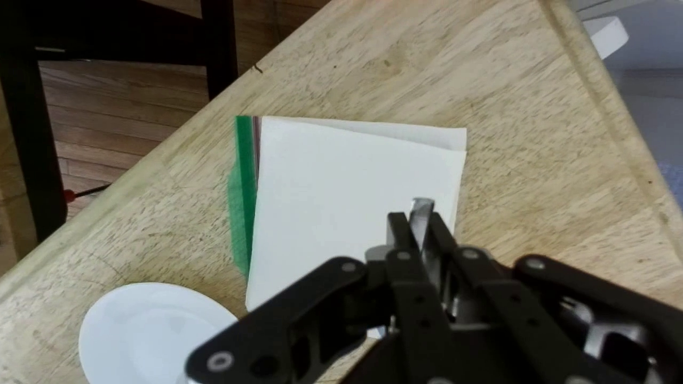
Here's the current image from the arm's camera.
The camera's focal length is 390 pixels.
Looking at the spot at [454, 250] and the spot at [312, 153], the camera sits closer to the spot at [454, 250].
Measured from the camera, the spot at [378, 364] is 3.4 inches away.
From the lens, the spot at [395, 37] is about 10.1 inches away.
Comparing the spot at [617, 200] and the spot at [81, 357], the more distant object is the spot at [81, 357].
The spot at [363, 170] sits 10.9 inches from the camera.
